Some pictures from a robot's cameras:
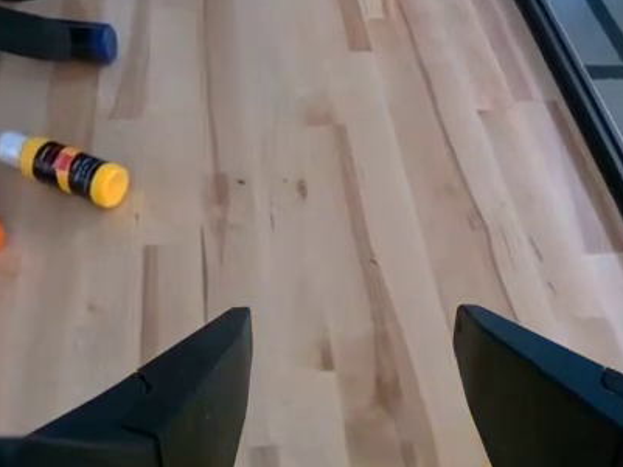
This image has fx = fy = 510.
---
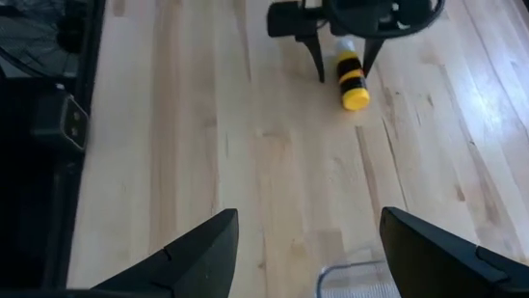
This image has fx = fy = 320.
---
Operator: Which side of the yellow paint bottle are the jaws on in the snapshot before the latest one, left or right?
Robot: right
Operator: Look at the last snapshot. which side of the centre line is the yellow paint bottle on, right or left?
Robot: right
